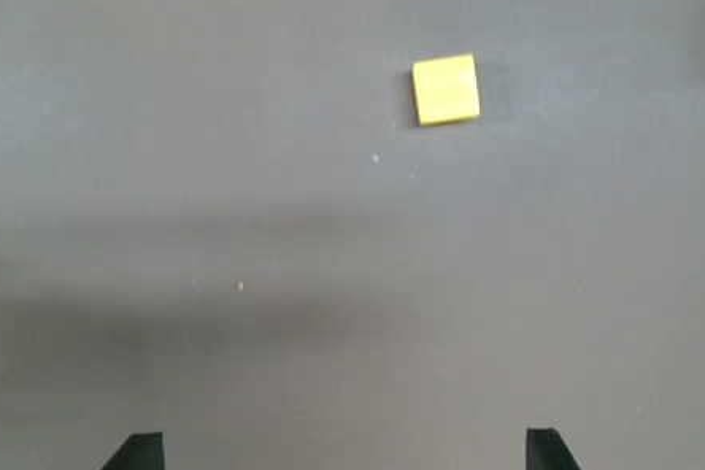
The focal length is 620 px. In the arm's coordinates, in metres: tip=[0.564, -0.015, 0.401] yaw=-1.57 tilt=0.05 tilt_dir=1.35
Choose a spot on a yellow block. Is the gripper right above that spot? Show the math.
Yellow block: at (443, 80)
Spot straight below the gripper: (390, 237)
Error right in the image: about 0.047 m
Error up in the image: about 0.136 m
Image right, in the arm's axes = (cos(yaw), sin(yaw)) = (cos(-1.57), sin(-1.57)) = (0.001, -1.000)
Image up, in the arm's axes = (-sin(yaw), cos(yaw)) = (1.000, 0.001)
Move = error right * image right + error up * image up = 0.047 * (0.001, -1.000) + 0.136 * (1.000, 0.001) = (0.136, -0.047) m
New position = tip + move = (0.564, -0.015) + (0.136, -0.047) = (0.700, -0.062) m
Distance to move = sqrt(0.136^2 + (-0.047)^2) = 0.144 m
Lined up (within 0.02 m)? 0.144 >= 0.02, so no
